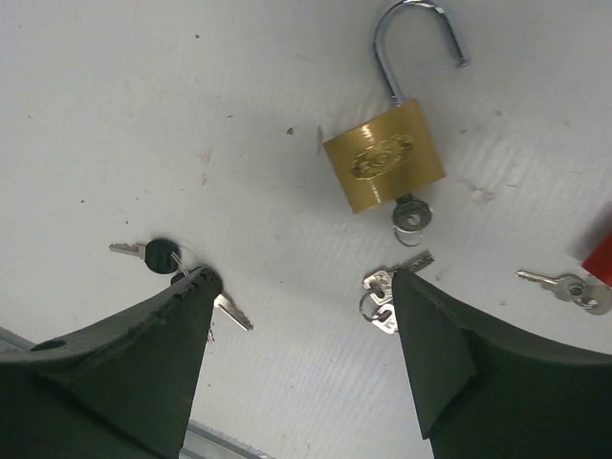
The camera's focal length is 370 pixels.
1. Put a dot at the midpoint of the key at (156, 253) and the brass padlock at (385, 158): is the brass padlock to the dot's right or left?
right
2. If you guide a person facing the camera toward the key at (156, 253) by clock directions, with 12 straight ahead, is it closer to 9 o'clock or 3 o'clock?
3 o'clock
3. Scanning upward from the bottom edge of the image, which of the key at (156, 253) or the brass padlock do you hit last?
the brass padlock
